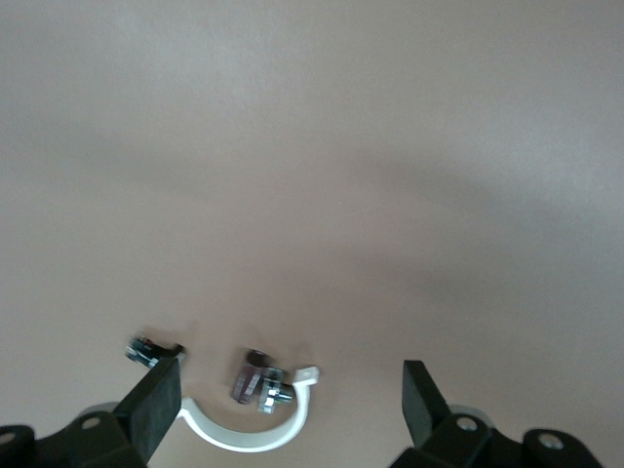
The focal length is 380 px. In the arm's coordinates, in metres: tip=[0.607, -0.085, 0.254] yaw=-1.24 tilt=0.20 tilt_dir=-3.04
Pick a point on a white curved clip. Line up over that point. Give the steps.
White curved clip: pixel (250, 443)
Spot straight below the gripper: (315, 228)
Gap right in the picture ≈ -0.093 m
Gap up in the picture ≈ -0.289 m
Picture right, in the arm's axes = (cos(yaw), sin(yaw)) = (cos(-1.24), sin(-1.24)) = (0.325, -0.946)
Picture up, in the arm's axes = (-sin(yaw), cos(yaw)) = (0.946, 0.325)
Move = gap right × picture right + gap up × picture up = -0.093 × (0.325, -0.946) + (-0.289) × (0.946, 0.325) = (-0.304, -0.006) m
Target = tip + move = (0.607, -0.085) + (-0.304, -0.006) = (0.303, -0.091) m
Length of the move = √((-0.304)² + (-0.006)²) = 0.304 m
Already lined up (within 0.02 m)? 0.304 ≥ 0.02, so no
